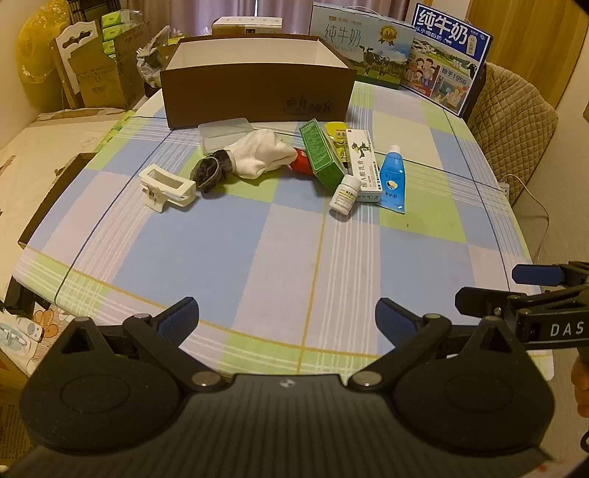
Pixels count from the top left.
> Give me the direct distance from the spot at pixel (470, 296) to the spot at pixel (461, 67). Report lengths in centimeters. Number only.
70.3
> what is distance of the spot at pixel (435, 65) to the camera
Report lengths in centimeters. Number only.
57.6
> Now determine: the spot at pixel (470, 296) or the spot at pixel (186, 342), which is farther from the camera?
spot at pixel (186, 342)
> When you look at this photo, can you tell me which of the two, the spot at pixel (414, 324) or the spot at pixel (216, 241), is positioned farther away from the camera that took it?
spot at pixel (216, 241)
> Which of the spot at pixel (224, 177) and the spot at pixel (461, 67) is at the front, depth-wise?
spot at pixel (224, 177)
